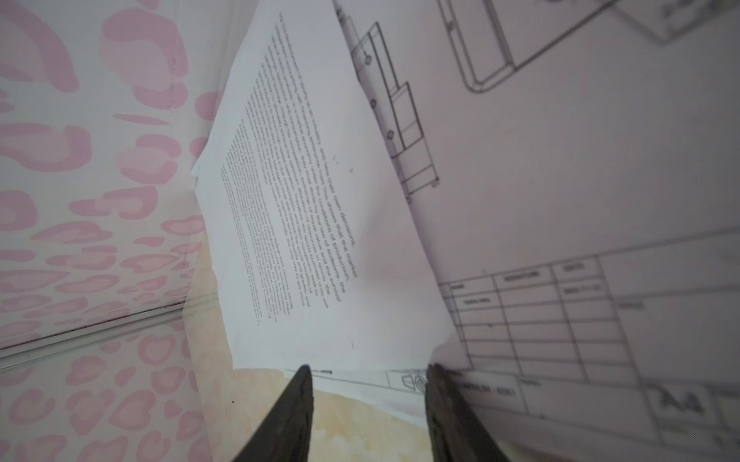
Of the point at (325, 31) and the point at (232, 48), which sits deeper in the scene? the point at (232, 48)
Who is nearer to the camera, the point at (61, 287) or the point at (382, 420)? the point at (382, 420)
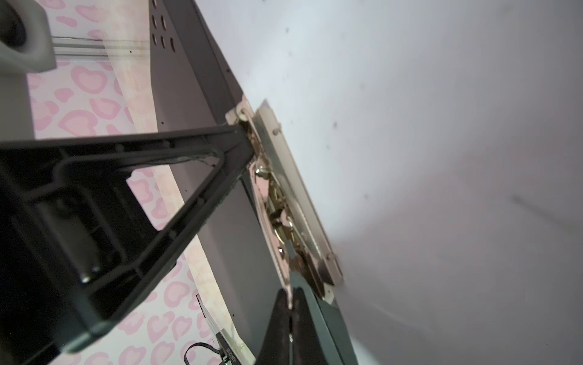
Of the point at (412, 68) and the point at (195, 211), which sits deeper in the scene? the point at (195, 211)
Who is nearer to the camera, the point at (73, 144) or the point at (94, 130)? the point at (73, 144)
